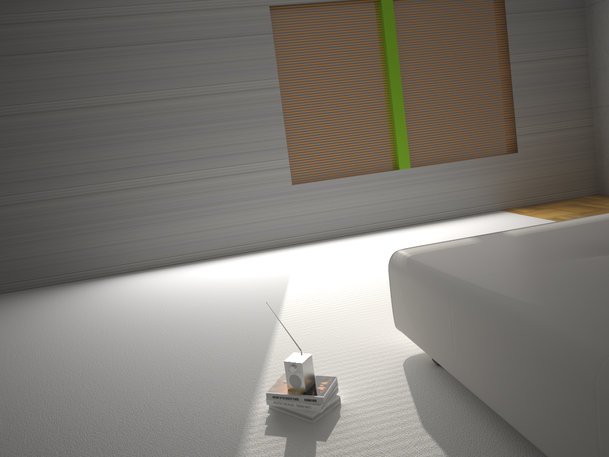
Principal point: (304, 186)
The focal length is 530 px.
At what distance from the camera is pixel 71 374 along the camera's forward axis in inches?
117

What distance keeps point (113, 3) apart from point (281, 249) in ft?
10.0

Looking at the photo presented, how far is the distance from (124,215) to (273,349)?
304 centimetres

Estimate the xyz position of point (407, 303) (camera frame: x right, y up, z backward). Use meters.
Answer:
(0.50, -0.57, -2.55)

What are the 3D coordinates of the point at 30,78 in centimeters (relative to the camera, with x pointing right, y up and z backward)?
(-269, 106, -516)

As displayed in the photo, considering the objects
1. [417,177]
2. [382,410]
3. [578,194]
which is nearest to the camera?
[382,410]

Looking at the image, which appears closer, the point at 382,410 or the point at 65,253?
the point at 382,410

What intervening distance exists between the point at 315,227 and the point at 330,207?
28 cm

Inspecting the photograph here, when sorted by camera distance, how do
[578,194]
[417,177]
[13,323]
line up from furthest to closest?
[578,194] > [417,177] > [13,323]

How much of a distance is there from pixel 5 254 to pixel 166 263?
5.11 ft

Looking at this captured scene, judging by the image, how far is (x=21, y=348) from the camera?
3.53 m

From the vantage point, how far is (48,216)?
527cm

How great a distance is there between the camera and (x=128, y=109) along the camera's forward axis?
5.37m

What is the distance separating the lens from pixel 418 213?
241 inches

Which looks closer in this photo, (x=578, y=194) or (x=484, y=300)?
(x=484, y=300)

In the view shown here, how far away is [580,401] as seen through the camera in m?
1.41

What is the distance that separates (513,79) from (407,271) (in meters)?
4.57

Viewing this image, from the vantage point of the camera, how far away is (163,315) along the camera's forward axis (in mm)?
3877

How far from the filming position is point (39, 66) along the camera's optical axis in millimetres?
5172

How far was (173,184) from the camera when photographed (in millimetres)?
5511

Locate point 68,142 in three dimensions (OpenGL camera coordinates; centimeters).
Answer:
(-237, 44, -527)

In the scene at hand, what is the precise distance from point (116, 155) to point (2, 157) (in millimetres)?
1064

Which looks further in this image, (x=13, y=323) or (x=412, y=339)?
(x=13, y=323)
